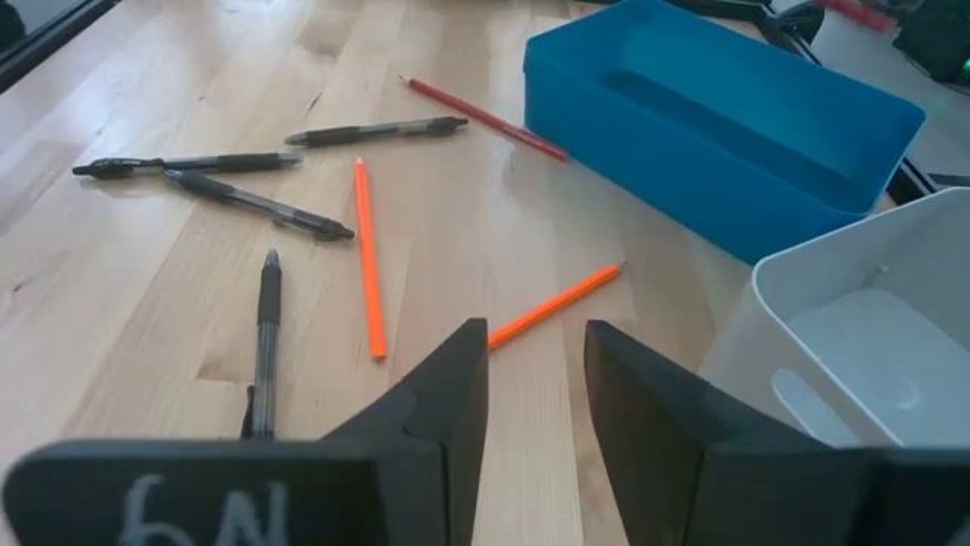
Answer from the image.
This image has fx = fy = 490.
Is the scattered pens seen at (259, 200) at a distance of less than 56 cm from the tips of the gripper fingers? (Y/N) Y.
